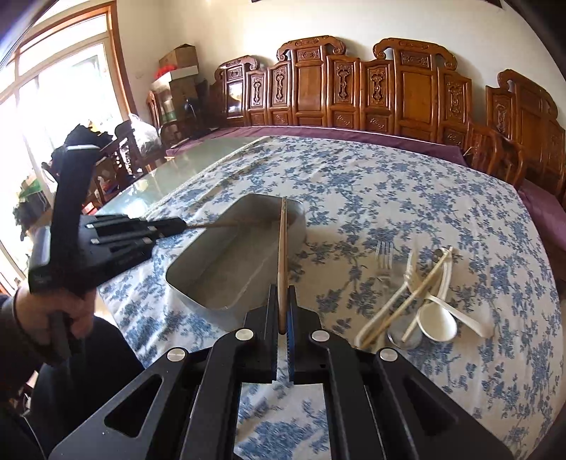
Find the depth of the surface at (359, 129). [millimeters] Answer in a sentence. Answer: The surface at (359, 129) appears at a camera distance of 1179 mm.
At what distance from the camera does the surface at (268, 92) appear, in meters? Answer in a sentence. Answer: The estimated depth of the surface at (268, 92) from the camera is 1.392 m.
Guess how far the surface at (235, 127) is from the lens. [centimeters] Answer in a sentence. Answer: Looking through the camera, the surface at (235, 127) is about 166.0 cm away.
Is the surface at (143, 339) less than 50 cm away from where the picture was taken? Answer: Yes
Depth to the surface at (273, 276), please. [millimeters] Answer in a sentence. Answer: Along the camera's viewing axis, the surface at (273, 276) is 274 mm out.
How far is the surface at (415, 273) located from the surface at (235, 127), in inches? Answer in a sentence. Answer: The surface at (415, 273) and the surface at (235, 127) are 71.8 in apart.
